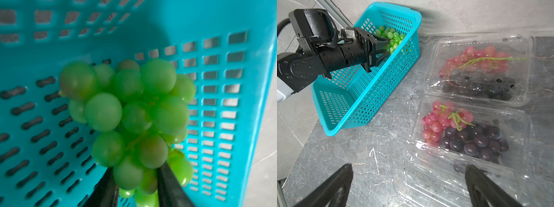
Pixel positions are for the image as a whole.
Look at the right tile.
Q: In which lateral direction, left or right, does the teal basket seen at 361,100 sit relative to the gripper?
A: left
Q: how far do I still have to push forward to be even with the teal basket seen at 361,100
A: about 192 mm
